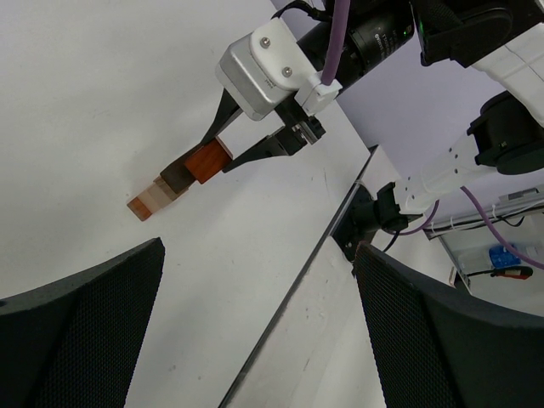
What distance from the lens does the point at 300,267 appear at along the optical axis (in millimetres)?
596

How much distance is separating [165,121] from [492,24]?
0.413 m

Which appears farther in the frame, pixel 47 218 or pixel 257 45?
pixel 47 218

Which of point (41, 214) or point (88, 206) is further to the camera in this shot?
point (88, 206)

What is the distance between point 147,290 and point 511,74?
341mm

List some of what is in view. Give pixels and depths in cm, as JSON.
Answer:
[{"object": "reddish-brown base block", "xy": [138, 206], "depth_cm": 42.2}, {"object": "tan block", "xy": [158, 194], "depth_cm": 38.9}, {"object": "dark brown block", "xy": [177, 178], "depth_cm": 35.5}]

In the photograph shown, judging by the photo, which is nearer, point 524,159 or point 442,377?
point 442,377

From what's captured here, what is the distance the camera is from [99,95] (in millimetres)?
441

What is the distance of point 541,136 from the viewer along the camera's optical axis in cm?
37.4

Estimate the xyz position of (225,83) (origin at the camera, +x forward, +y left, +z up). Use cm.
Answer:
(20.0, 2.7, 7.4)

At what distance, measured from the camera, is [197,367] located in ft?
1.390

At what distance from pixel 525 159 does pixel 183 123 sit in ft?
1.528

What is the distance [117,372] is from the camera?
0.106m

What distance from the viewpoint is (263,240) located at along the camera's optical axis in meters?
0.558

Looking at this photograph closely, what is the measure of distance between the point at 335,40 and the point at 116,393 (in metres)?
0.181

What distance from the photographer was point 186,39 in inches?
22.53

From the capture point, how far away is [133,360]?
0.119 m

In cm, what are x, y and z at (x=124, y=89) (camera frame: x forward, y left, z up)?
(46.8, 20.7, 16.5)
